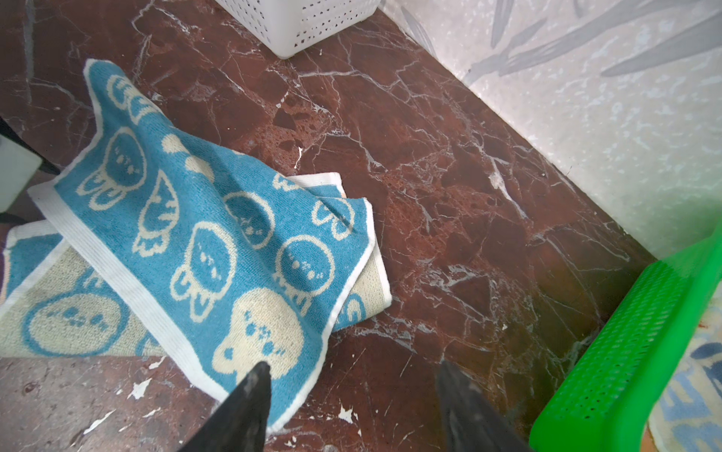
| hand lateral shift for the white perforated basket at <289, 24> | left: 6.3 centimeters |
| claw alignment to the green basket at <595, 415> | right: 16.2 centimeters, down: 9.0 centimeters |
| the blue rabbit towel at <231, 258> forward separation from the jaw tips along the approach axis | 8.8 centimeters |
